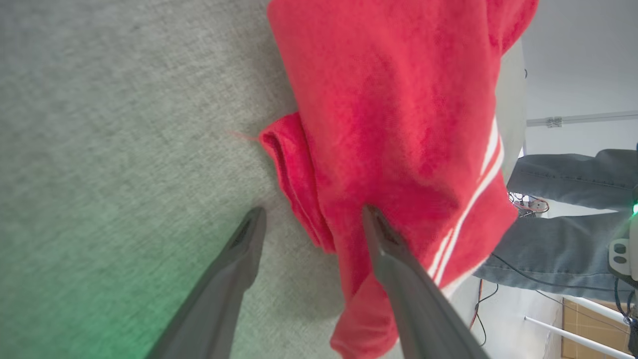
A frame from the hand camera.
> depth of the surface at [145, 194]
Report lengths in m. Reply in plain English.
The surface at [145, 194] sits about 0.09 metres away.
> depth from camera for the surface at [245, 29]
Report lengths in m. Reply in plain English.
Looks like 0.10 metres.
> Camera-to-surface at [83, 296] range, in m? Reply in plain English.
Close to 0.08 metres.
